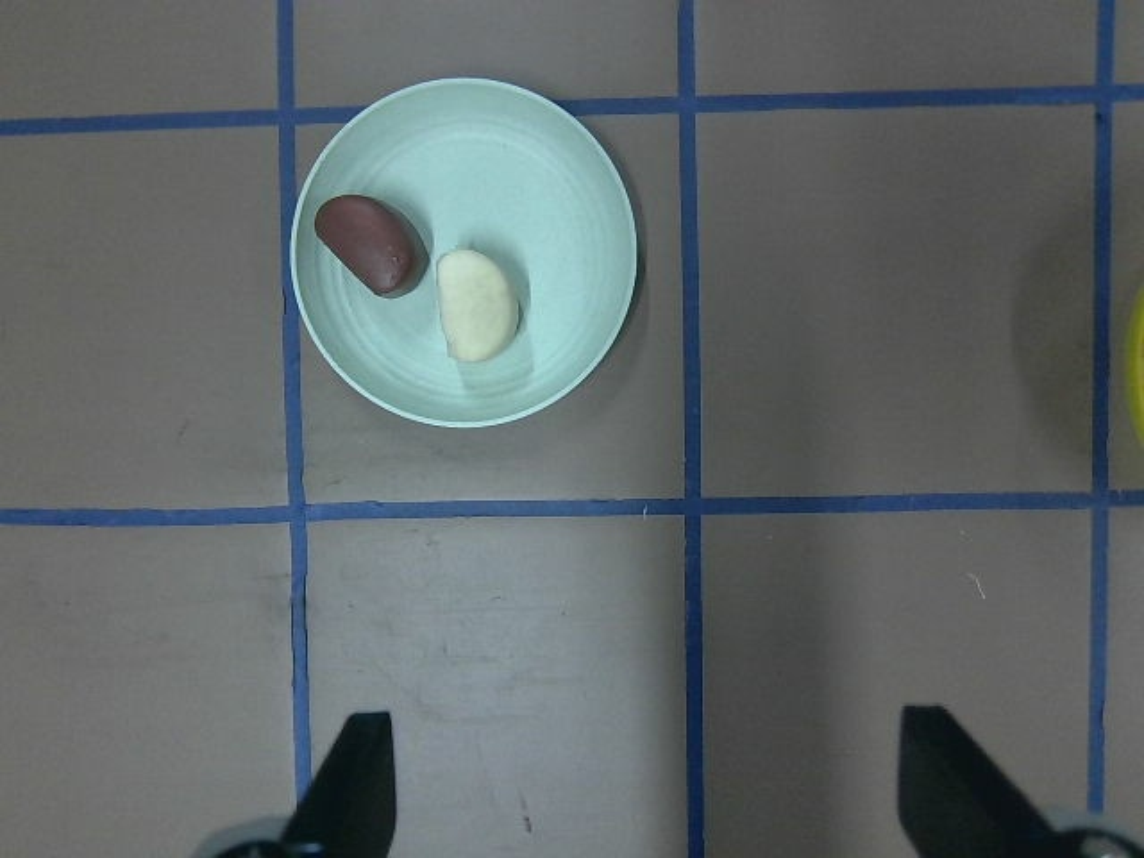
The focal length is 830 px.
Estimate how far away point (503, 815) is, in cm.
51.2
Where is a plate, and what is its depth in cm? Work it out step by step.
Location: (556, 199)
Edge pixels: (463, 79), (463, 428)
Size in pixels = 428 - 79 = 349 px
True size: about 20.0 cm
Depth = focal length * true size / size in pixels = 830 * 20.0 / 349 = 47.6 cm
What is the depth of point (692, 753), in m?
0.507
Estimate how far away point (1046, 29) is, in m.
0.485
